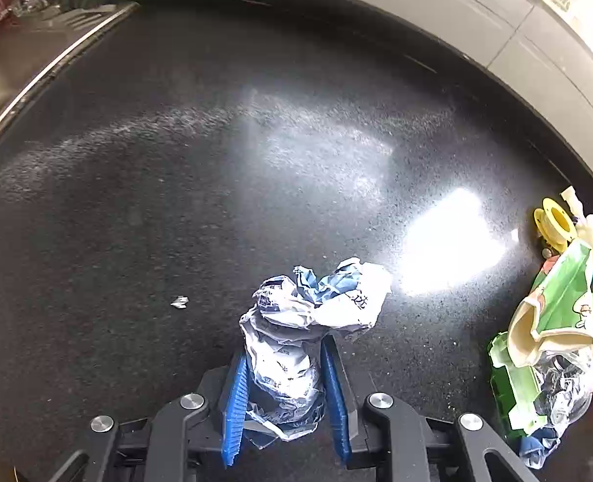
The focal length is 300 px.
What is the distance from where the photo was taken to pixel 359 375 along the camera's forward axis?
86 mm

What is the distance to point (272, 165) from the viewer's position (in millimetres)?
196

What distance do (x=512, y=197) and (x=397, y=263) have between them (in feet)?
0.569

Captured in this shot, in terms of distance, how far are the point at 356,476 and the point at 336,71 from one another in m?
0.319

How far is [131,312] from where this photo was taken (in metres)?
0.144

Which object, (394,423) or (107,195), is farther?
(107,195)

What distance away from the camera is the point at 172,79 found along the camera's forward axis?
214 millimetres

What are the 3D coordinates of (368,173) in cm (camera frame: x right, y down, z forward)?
(5.1, -4.9, 20.9)

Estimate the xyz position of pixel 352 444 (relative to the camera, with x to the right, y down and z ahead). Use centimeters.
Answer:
(1.5, 4.9, 6.0)

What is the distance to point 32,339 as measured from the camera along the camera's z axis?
0.123 m

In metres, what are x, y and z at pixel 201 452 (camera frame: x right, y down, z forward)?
(-0.023, 0.050, 0.056)

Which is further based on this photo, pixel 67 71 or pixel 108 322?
pixel 67 71

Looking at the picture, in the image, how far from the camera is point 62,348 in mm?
127

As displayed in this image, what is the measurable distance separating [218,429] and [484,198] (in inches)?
10.47

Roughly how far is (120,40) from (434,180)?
1.125 feet

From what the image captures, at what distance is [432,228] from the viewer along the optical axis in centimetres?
20.3

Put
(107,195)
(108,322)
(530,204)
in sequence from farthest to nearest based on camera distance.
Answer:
1. (530,204)
2. (107,195)
3. (108,322)

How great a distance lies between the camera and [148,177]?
0.176 m

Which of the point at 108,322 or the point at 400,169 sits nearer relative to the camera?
the point at 108,322

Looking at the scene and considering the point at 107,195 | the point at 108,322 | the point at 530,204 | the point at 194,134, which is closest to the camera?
the point at 108,322

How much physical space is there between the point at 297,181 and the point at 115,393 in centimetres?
16.9

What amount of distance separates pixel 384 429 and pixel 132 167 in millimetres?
200

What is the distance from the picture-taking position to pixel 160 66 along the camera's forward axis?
0.219 meters
